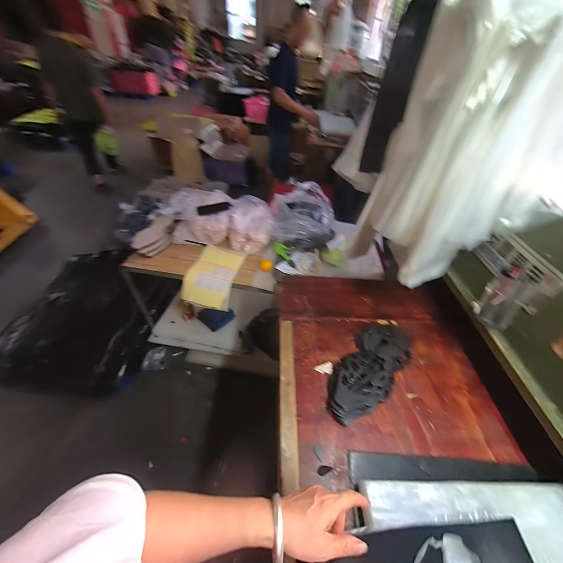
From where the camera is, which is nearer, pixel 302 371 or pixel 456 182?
pixel 456 182

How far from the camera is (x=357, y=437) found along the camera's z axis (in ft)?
1.711

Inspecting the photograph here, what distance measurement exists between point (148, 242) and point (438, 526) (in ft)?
4.335

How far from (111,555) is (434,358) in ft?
2.374

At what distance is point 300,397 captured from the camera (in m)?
0.566

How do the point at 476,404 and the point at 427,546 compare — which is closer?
the point at 427,546

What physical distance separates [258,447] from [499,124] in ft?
4.459

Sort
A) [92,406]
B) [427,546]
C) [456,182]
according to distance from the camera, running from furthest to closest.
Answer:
[92,406]
[456,182]
[427,546]

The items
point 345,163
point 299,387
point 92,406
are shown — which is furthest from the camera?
point 92,406

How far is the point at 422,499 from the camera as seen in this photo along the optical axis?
0.425 metres

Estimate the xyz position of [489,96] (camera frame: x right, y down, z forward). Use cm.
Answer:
(33.5, -29.9, 40.2)

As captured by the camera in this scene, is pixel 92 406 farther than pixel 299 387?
Yes

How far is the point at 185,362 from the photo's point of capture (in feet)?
4.936

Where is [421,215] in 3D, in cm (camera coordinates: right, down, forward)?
(31.6, -14.8, 56.3)

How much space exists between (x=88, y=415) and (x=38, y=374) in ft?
1.203

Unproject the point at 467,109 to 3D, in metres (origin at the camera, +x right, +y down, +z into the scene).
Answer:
(0.316, -0.293, 0.425)

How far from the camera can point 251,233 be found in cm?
124.5

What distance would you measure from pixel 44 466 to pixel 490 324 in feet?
5.190

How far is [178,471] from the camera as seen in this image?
1129 mm

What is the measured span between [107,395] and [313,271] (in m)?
1.131

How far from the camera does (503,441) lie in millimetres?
542

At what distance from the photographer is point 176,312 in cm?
142.4

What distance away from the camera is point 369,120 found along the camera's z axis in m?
0.768
